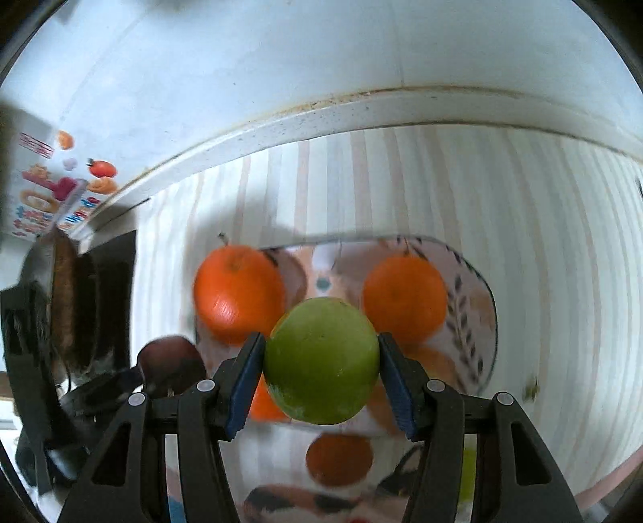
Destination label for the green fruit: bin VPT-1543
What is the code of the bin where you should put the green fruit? The green fruit should go in bin VPT-1543.
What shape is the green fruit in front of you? Round, like a ball
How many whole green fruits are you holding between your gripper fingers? You are holding one green fruit.
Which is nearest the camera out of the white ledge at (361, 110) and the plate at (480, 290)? The plate.
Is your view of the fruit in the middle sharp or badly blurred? Fairly sharp
